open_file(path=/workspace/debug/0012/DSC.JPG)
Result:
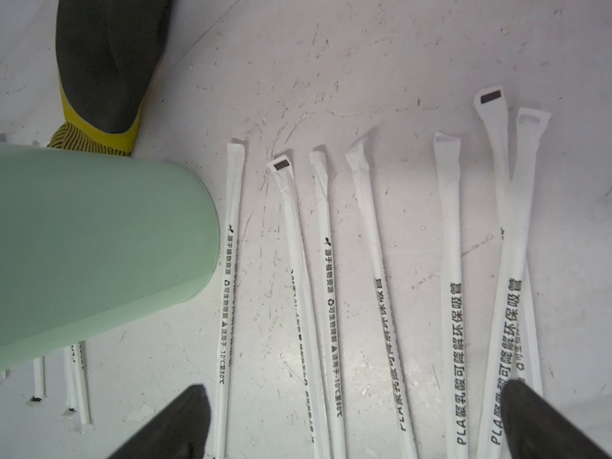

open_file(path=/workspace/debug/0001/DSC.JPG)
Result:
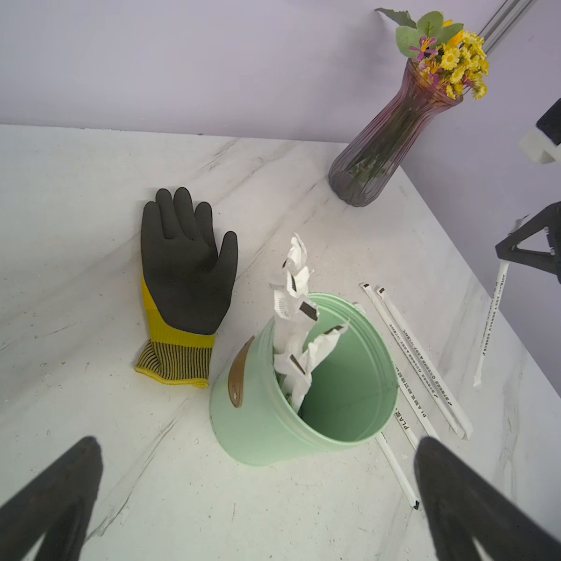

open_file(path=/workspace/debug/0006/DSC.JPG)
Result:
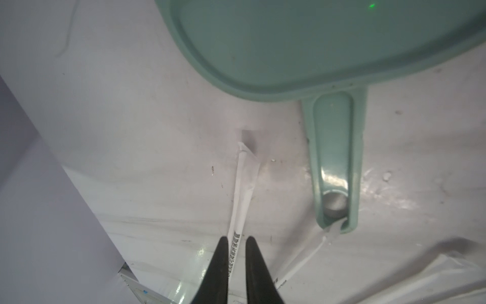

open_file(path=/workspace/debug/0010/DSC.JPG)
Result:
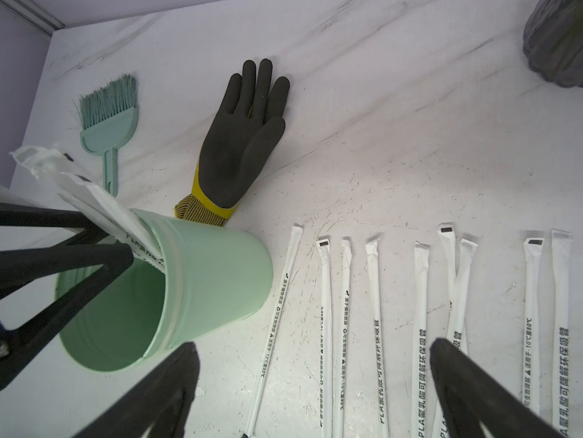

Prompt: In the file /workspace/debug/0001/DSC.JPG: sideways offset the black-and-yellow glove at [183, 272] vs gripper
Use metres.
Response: left by 0.091

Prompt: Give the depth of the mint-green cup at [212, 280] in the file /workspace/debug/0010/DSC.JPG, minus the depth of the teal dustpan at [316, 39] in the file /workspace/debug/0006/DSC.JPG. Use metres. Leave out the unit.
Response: 0.137

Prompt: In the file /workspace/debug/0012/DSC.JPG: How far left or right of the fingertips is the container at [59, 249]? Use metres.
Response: left by 0.129

